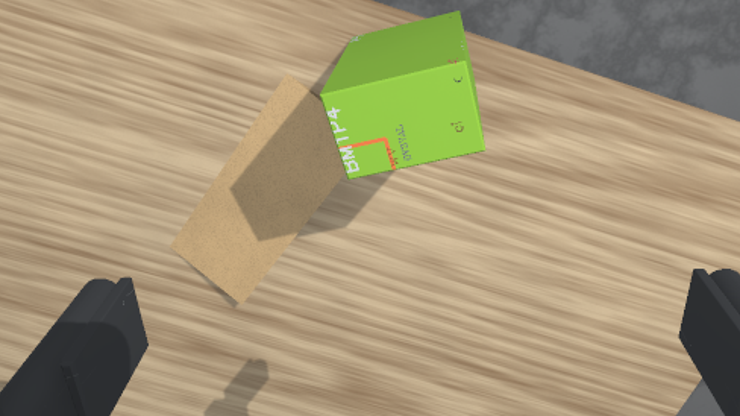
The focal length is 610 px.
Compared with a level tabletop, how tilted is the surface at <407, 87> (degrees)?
0°.
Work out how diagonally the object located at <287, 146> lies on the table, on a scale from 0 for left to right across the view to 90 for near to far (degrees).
55°.
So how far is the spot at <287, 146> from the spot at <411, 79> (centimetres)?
13.3 centimeters.
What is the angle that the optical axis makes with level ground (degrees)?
60°.
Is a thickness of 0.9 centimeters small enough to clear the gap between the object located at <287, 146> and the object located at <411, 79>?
Yes.
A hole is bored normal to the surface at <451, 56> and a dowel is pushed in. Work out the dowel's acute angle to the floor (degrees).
1°.
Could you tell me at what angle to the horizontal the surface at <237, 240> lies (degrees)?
12°.
